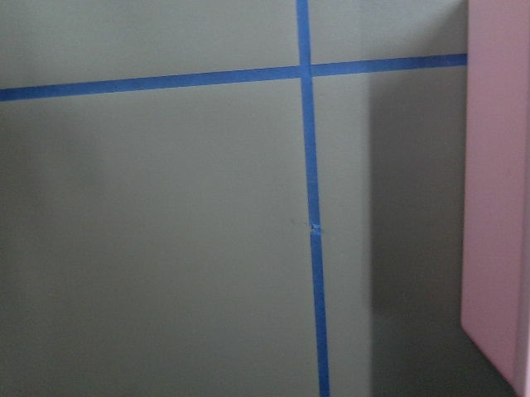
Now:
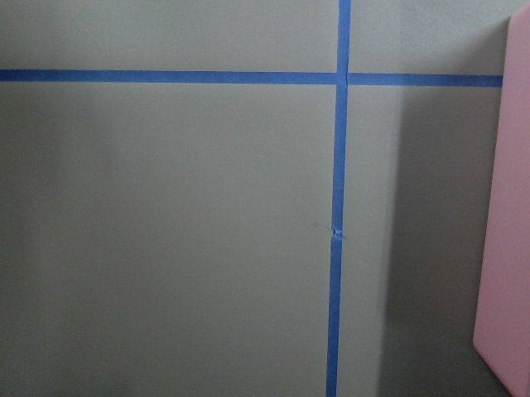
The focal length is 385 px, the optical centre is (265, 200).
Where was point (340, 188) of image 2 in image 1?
[314, 181]
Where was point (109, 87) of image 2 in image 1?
[72, 100]
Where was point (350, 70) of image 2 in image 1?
[313, 62]
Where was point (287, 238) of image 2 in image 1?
[266, 237]
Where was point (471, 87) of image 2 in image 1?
[437, 68]
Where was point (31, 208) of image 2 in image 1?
[6, 228]
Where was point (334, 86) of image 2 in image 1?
[299, 79]
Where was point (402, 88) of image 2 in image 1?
[367, 76]
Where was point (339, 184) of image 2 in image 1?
[313, 178]
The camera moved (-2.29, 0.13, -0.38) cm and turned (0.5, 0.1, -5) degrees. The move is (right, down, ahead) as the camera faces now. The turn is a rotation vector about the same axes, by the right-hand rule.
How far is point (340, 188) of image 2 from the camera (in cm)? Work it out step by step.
In image 1: (314, 181)
Lens distortion: small
Without the rotation = (314, 181) rotated by (-0.5, -0.1, 5) degrees = (315, 189)
Shift in x = 315 - 340 = -25 px
Pixels from centre = 315 - 265 = 50 px
Depth = (focal length * move right - pixels from centre * move ahead) / shift = (385 * (-2.29) - 50 * (-0.38)) / (-25) = (-881.65 - (-19)) / (-25) = -862.65 / (-25) = 34.5 cm
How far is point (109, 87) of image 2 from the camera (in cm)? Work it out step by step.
In image 1: (72, 100)
Lens distortion: small
Without the rotation = (72, 100) rotated by (-0.5, -0.1, 5) degrees = (81, 87)
Shift in x = 81 - 109 = -28 px
Pixels from centre = 81 - 265 = -184 px
Depth = (focal length * move right - pixels from centre * move ahead) / shift = (385 * (-2.29) - (-184) * (-0.38)) / (-28) = (-881.65 - 69.92) / (-28) = -951.57 / (-28) = 34.0 cm
